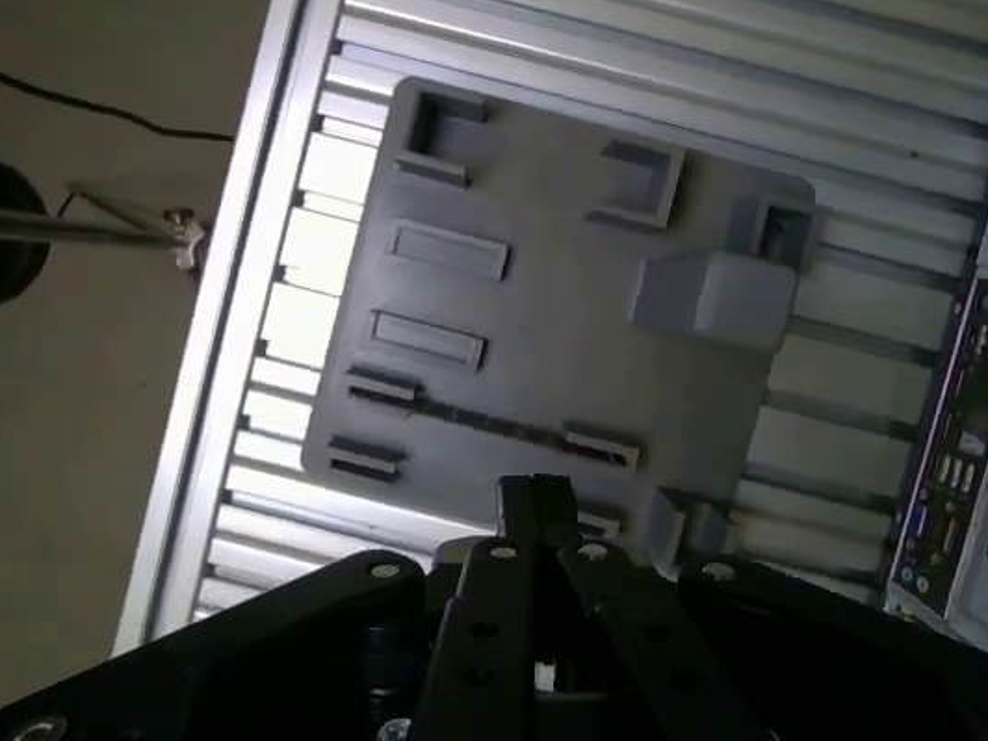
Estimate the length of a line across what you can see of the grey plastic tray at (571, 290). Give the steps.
True size: about 21.3 cm
Edges: (349, 276), (764, 381)
Apparent size = sqrt((764 - 349)^2 + (381 - 276)^2) = 428 px
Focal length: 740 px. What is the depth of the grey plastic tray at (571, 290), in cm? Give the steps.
Distance from the camera = focal length * true size / apparent size = 740 * 21.3 / 428 = 36.8 cm
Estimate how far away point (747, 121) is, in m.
0.369
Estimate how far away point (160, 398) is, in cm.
114.0
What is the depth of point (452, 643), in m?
0.089
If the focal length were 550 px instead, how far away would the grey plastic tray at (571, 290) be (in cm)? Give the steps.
Distance from the camera = focal length * true size / apparent size = 550 * 21.3 / 428 = 27.4 cm
